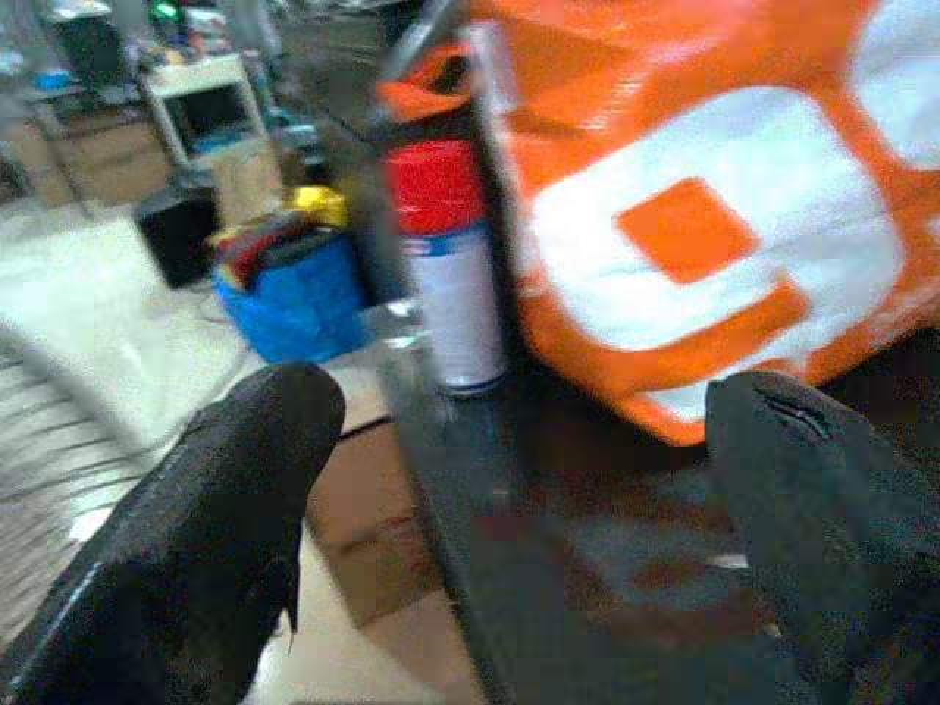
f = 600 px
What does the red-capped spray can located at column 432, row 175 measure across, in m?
0.059 m
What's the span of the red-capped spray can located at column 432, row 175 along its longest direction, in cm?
19.8 cm
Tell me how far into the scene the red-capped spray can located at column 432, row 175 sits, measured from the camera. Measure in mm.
386 mm
